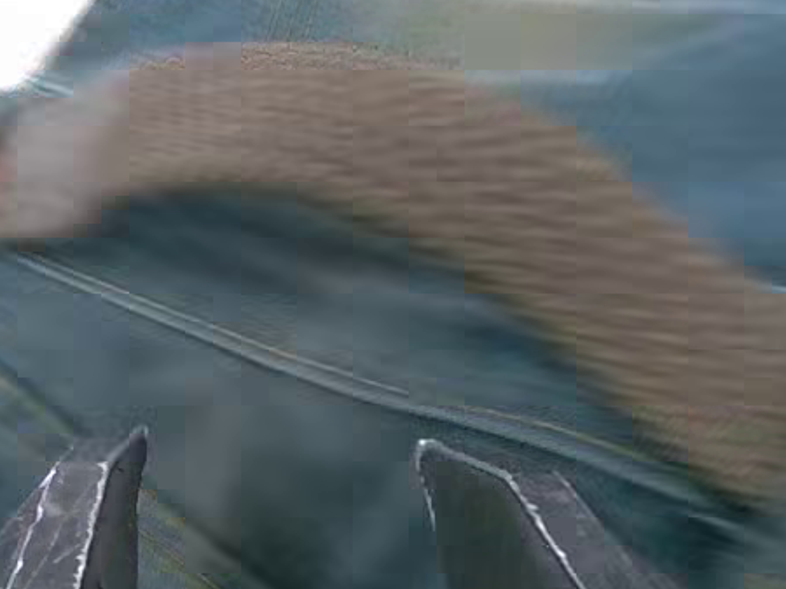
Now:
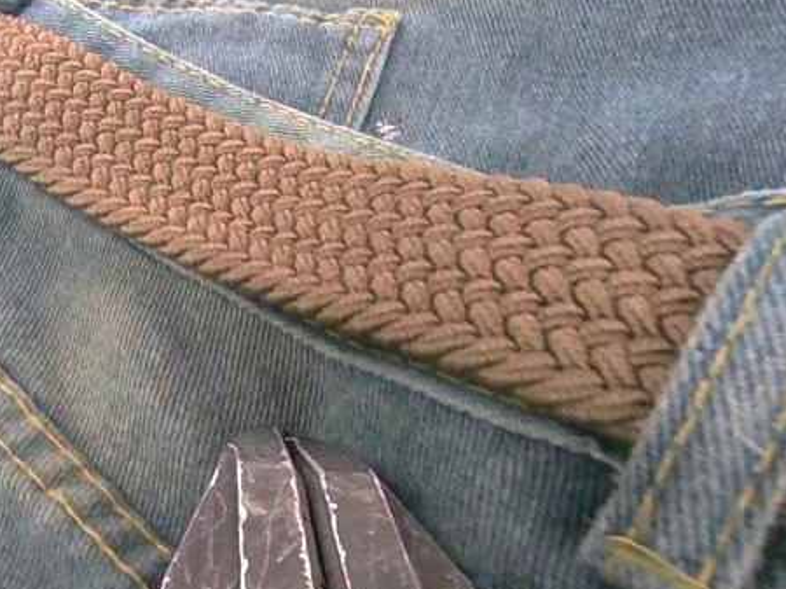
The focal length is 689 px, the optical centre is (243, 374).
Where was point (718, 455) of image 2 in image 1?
out of view
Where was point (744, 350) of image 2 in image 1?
out of view
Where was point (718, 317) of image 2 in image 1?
out of view
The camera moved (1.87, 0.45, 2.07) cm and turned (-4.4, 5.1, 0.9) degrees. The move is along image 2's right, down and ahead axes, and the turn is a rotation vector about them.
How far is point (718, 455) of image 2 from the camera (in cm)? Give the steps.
In image 1: out of view, so can't triangulate
Depth by eye ≈ 6.7 cm
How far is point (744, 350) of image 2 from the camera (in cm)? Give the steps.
In image 1: out of view, so can't triangulate
Depth by eye ≈ 6.8 cm
